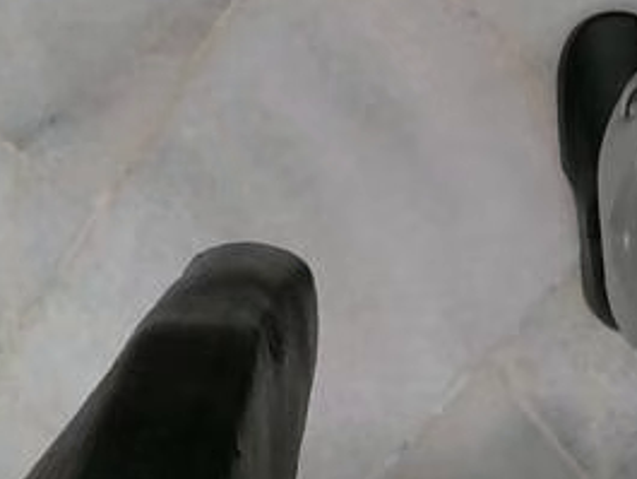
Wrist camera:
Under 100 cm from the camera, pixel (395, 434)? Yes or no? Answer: yes
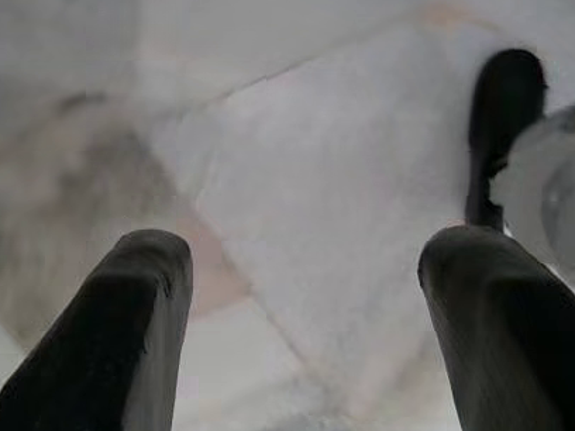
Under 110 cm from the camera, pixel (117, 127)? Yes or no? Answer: yes
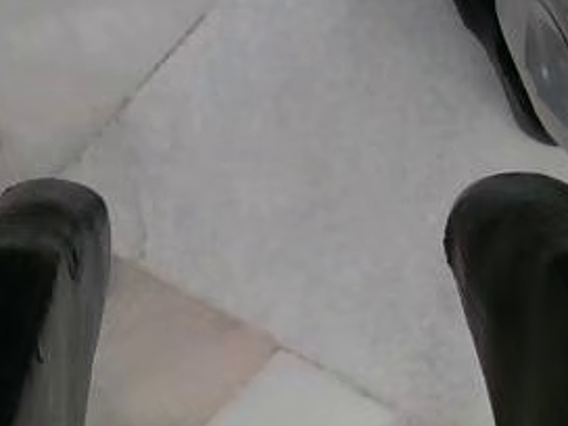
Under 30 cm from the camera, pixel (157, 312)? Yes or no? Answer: no
